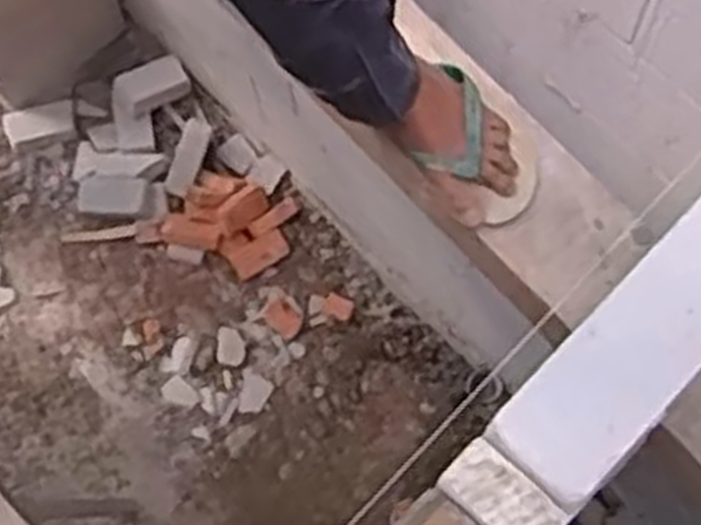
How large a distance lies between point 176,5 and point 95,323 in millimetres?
847

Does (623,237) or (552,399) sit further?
(623,237)

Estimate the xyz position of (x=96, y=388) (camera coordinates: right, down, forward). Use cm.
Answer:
(-65.3, 32.8, 286.2)

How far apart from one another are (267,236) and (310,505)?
72.8cm

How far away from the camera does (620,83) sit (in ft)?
4.838

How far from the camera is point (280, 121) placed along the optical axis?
2.796 m

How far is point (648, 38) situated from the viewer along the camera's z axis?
53.57 inches

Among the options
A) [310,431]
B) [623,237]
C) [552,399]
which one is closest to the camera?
[552,399]

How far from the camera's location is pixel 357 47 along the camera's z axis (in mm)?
988

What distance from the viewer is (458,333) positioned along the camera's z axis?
9.080 feet

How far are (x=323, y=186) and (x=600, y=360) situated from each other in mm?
1987

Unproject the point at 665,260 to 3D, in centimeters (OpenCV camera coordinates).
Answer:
(26.1, -0.1, 89.8)

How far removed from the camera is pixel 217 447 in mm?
2839

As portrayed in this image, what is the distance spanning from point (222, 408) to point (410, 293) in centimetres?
57.9

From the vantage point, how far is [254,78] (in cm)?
276.3

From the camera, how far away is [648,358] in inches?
34.55

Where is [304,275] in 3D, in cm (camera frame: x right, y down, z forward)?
(-12.3, 3.7, 294.9)

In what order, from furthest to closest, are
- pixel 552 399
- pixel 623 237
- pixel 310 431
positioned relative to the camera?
pixel 310 431 → pixel 623 237 → pixel 552 399

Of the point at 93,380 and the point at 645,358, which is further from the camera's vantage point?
the point at 93,380

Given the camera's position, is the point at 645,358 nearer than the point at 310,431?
Yes

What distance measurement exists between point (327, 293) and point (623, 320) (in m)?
2.071

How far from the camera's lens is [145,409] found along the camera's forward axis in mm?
2848

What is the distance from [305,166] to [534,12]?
136.7 centimetres
